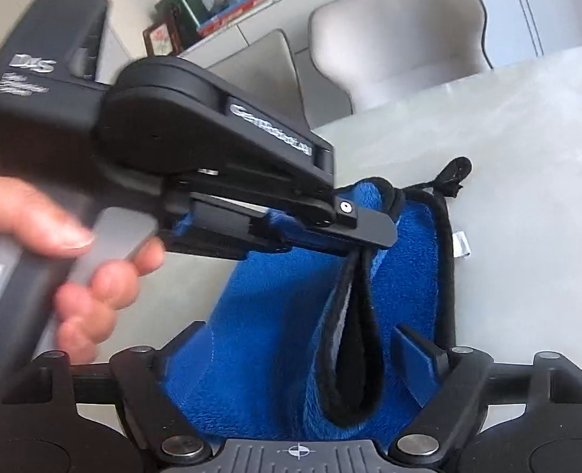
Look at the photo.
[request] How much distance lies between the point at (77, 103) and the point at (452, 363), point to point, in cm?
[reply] approx 11.9 centimeters
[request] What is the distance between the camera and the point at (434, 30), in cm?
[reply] 82.2 centimeters, roughly.
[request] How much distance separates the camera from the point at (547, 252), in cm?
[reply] Roughly 19.9 centimeters from the viewpoint.
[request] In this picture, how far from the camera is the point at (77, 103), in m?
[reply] It's roughly 0.093 meters from the lens.
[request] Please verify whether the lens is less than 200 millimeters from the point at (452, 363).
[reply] Yes
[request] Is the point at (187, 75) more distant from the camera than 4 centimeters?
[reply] Yes
